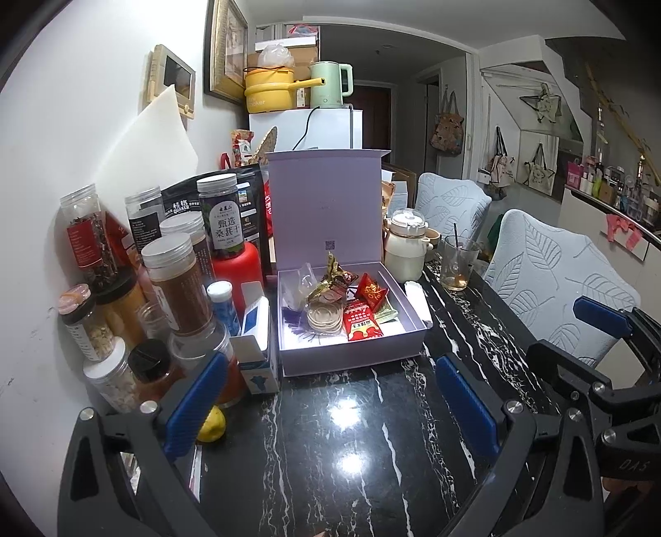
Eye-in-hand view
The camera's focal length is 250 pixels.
Depth of pixel (x=542, y=262) from the viewer? Use cm.
44.7 cm
Tell me by how much pixel (x=225, y=142) is farther from the camera than pixel (x=276, y=464). Use cm.
62.7 cm
What's the length of the vector from pixel (x=330, y=101) to pixel (x=184, y=360)? Use cm.
113.4 cm
If I'm looking through this camera, how far away is pixel (x=227, y=390)? Use cm.
29.3 cm
